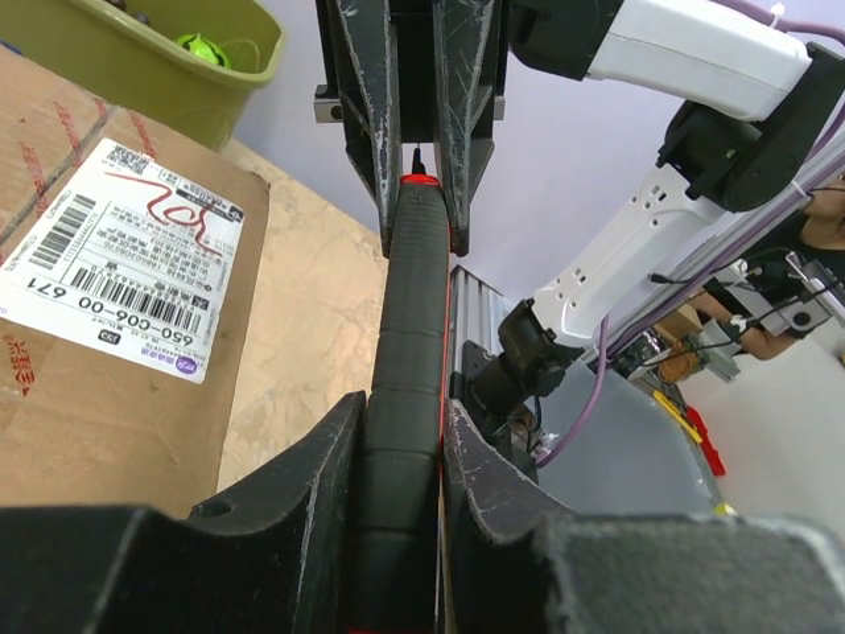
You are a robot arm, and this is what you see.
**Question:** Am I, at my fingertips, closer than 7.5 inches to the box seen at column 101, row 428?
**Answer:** Yes

